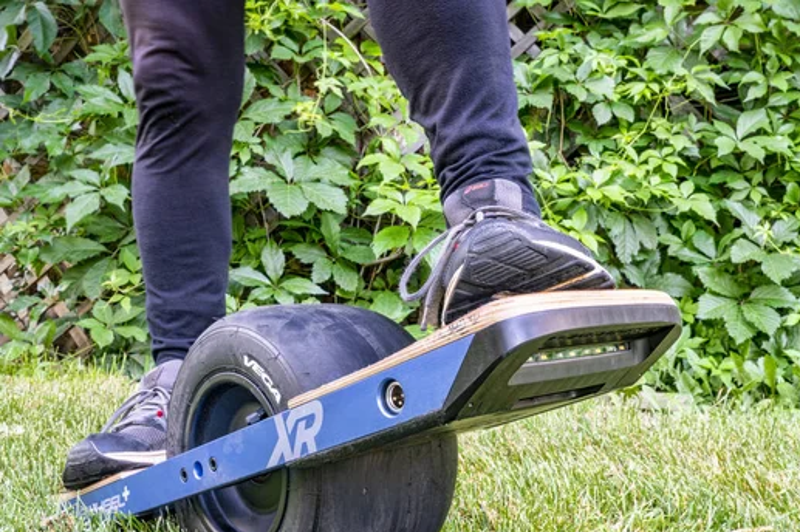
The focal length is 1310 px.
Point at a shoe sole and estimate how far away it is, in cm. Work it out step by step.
Location: (517, 271)
Edges: (449, 282), (596, 262)
Apparent span = sqrt((596 - 449)^2 + (282 - 262)^2) = 148 px
Real span ≈ 12.8 cm
Depth = focal length * real span / apparent span = 1310 * 12.8 / 148 = 113.3 cm
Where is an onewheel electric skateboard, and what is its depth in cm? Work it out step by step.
Location: (364, 421)
Edges: (76, 509), (675, 314)
Apparent span = sqrt((675 - 76)^2 + (509 - 314)^2) = 630 px
Real span ≈ 58.7 cm
Depth = focal length * real span / apparent span = 1310 * 58.7 / 630 = 122.1 cm
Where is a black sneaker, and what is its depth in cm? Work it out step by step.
Location: (497, 255)
Edges: (407, 268), (584, 246)
Apparent span = sqrt((584 - 407)^2 + (268 - 246)^2) = 178 px
Real span ≈ 15.4 cm
Depth = focal length * real span / apparent span = 1310 * 15.4 / 178 = 113.3 cm
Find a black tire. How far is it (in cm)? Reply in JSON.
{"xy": [319, 497], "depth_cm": 121.7}
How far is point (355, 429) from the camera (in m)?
1.160
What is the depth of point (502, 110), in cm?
118.5
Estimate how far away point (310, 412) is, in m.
1.185
